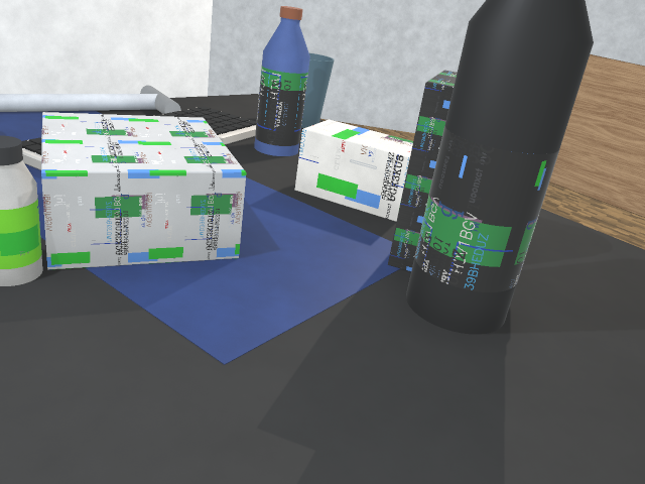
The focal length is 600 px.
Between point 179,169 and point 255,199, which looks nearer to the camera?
point 179,169

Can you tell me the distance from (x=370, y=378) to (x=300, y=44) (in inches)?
20.66

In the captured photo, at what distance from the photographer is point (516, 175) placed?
0.431 m

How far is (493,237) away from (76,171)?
324 mm

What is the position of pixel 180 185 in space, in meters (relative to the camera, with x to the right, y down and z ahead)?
(-0.118, -0.047, 0.498)

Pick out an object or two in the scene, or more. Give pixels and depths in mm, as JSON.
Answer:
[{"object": "bottle", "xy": [282, 87], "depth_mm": 805}, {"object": "hammer", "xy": [89, 102], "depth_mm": 902}, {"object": "box", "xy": [354, 167], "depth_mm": 687}]

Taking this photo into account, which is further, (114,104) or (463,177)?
(114,104)

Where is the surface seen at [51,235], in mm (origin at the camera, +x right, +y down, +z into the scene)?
(-216, -5, 476)

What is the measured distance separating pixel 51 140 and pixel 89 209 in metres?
0.088

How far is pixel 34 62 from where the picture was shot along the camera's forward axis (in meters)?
1.069

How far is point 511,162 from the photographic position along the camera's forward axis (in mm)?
427

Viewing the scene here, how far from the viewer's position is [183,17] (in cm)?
122.9

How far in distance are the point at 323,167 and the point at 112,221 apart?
0.285m

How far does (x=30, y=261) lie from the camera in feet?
1.522

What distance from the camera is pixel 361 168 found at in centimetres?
68.3

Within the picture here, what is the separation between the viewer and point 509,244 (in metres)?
0.458

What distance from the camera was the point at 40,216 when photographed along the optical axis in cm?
57.3

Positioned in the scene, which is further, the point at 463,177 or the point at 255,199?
the point at 255,199
